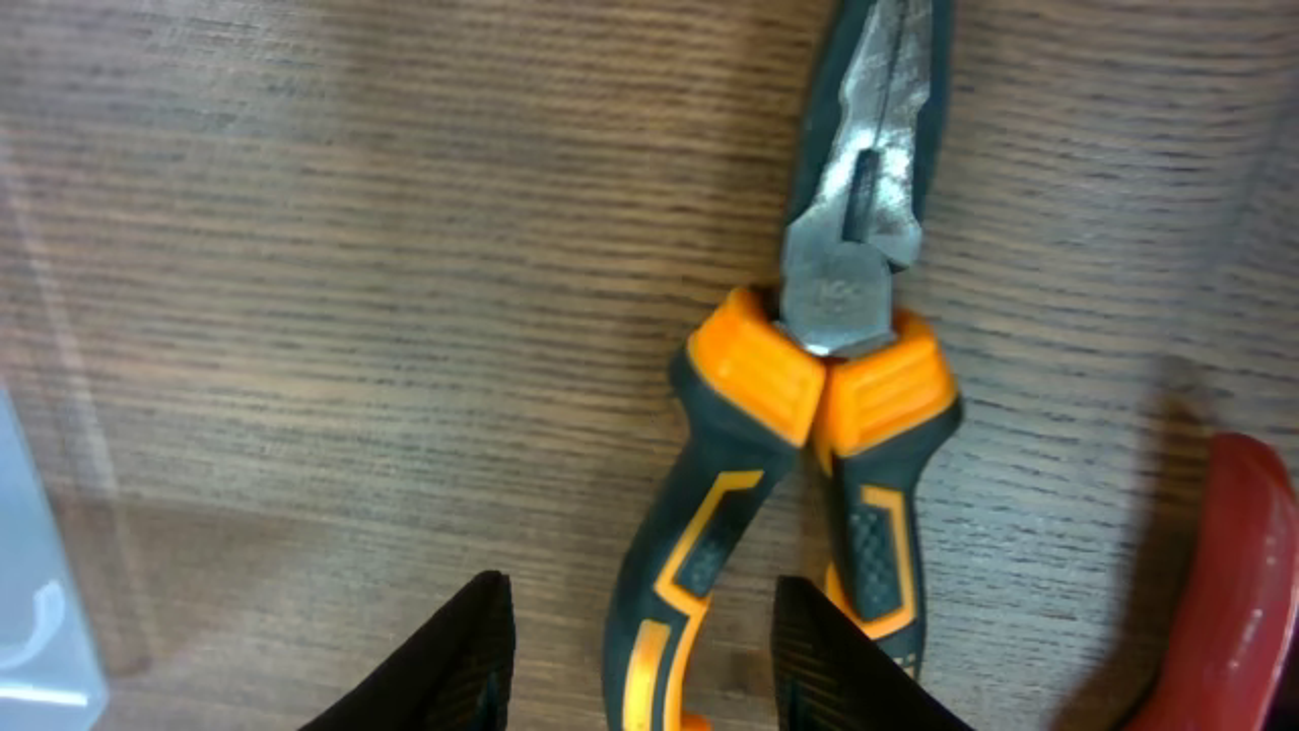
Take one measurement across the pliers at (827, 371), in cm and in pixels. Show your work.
True size ≈ 4.0 cm
Endpoints: (682, 348), (956, 393)
Size in pixels = √((956 - 682)² + (393 - 348)²) = 278 px
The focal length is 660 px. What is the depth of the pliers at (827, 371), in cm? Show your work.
Depth = focal length × true size / size in pixels = 660 × 4.0 / 278 = 9.5 cm
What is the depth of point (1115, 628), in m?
0.129
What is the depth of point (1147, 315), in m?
0.103
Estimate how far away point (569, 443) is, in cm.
12.1
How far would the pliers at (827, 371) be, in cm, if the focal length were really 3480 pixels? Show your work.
Depth = focal length × true size / size in pixels = 3480 × 4.0 / 278 = 50.1 cm
